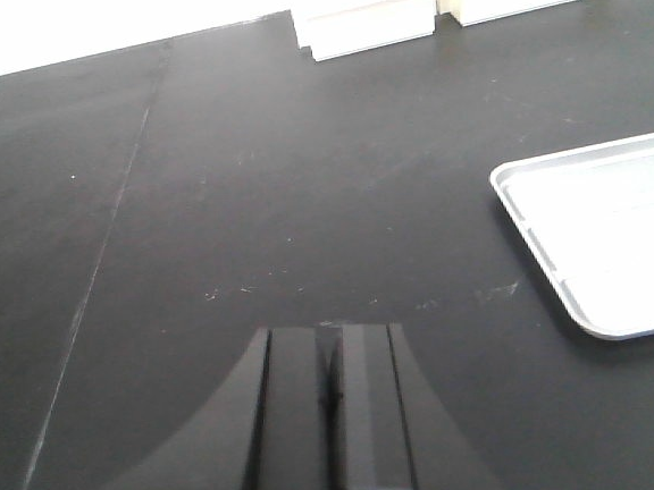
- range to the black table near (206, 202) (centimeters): 41.2
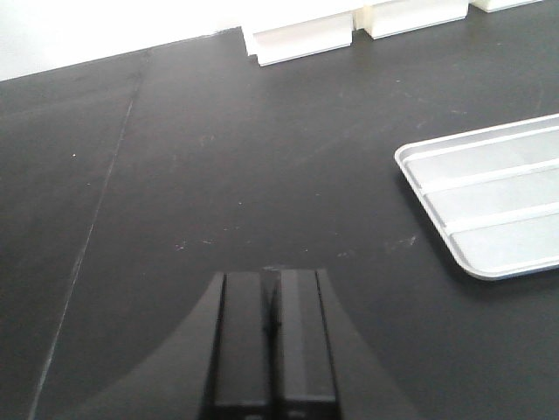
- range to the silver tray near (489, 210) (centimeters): 29.5
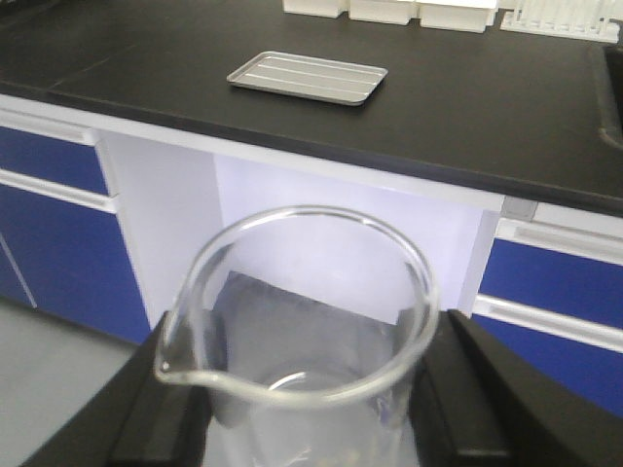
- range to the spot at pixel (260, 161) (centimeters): 70.4
